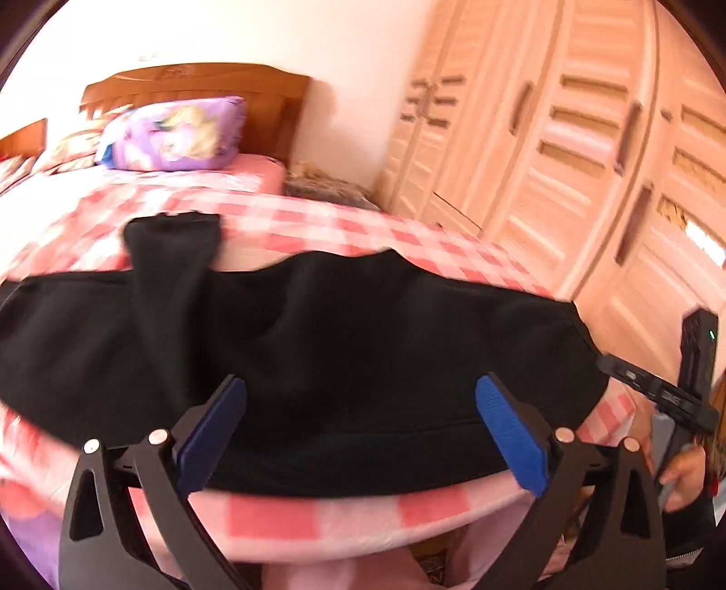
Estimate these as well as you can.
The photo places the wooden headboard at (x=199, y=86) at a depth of 1091 mm.
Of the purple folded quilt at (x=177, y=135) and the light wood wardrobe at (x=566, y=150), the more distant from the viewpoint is the purple folded quilt.
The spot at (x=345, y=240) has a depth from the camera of 481 mm.
